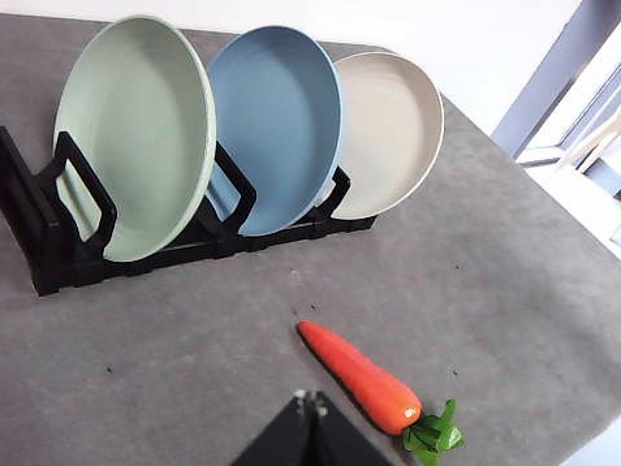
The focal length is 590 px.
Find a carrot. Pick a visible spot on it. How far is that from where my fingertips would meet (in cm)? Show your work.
Where the fingertips would meet: pixel (310, 411), depth ≈ 13.3 cm
Carrot: pixel (388, 401), depth ≈ 51.2 cm
Forward = object depth − fingertip depth = 51.2 − 13.3 = 37.9 cm
Right of the fingertips ≈ 6.8 cm
Down from the fingertips ≈ 6.8 cm
Total distance = √(forward² + right² + down²) = √(37.9² + 6.8² + 6.8²) = 39.1 cm
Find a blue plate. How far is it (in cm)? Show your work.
Location: (272, 77)
Edges: (266, 27), (294, 220)
Span in pixels = √((294 − 266)² + (220 − 27)²) = 195 px
Actual span ≈ 19.5 cm
Distance from the camera = focal length × actual span ÷ span in pixels = 590 × 19.5 ÷ 195 = 59.0 cm
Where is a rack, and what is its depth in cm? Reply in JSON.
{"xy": [64, 259], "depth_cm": 48.8}
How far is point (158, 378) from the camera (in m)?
0.47
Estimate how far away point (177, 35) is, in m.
0.47
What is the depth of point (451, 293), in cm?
72.2
